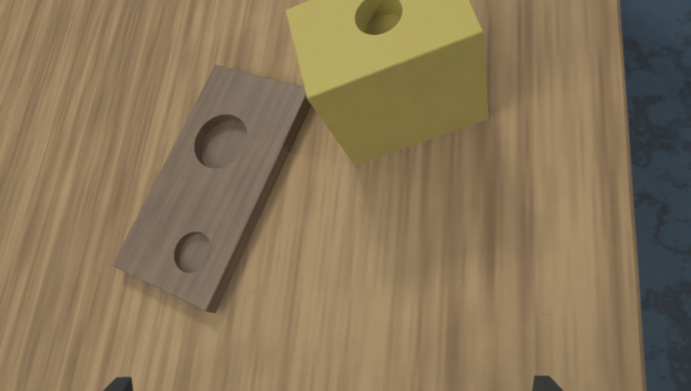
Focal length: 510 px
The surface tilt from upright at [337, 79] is 90 deg.
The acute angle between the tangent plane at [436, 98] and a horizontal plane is 90 deg.
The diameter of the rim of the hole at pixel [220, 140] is 0.04 meters.
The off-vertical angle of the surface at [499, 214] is 90 deg.
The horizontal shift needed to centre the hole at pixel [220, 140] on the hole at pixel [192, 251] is 0.07 meters.
